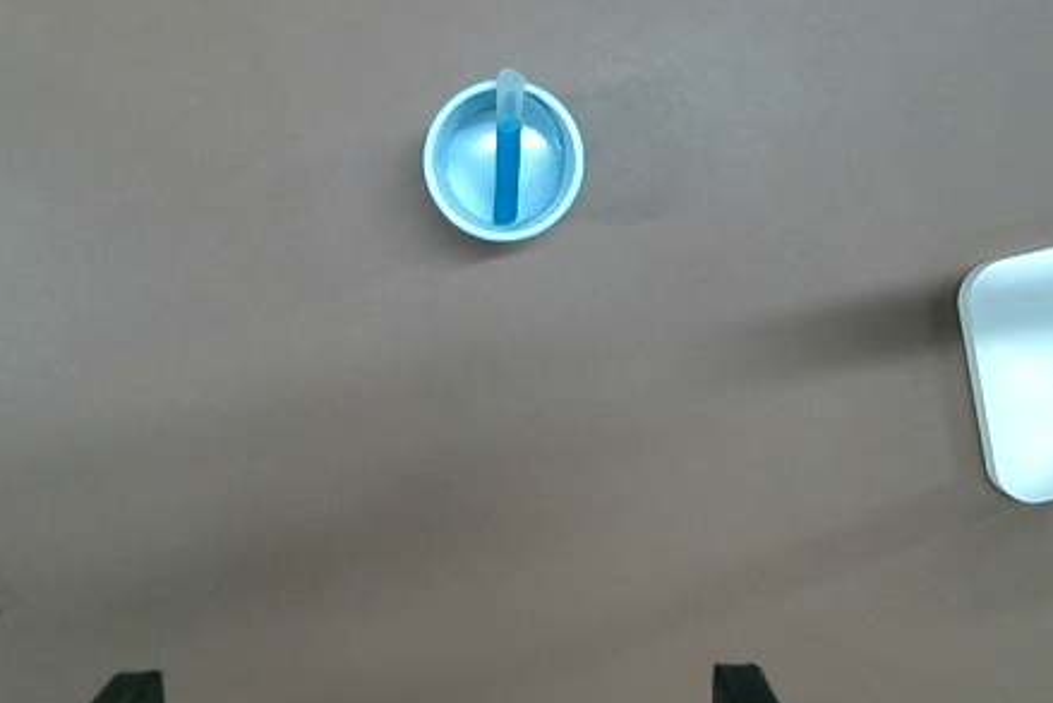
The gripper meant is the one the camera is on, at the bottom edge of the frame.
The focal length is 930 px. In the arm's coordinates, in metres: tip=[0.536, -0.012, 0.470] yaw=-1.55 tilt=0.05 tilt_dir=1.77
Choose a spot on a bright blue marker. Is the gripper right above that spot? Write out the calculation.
Bright blue marker: pixel (509, 82)
Going straight down, the gripper lands at: (512, 345)
Error right in the picture: about 0.002 m
Error up in the picture: about 0.160 m
Picture right, in the arm's axes = (cos(yaw), sin(yaw)) = (cos(-1.55), sin(-1.55)) = (0.021, -1.000)
Picture up, in the arm's axes = (-sin(yaw), cos(yaw)) = (1.000, 0.021)
Move = error right * picture right + error up * picture up = 0.002 * (0.021, -1.000) + 0.160 * (1.000, 0.021) = (0.160, 0.001) m
New position = tip + move = (0.536, -0.012) + (0.160, 0.001) = (0.696, -0.011) m
Distance to move = sqrt(0.160^2 + 0.001^2) = 0.160 m
Lined up (within 0.02 m)? 0.160 >= 0.02, so no
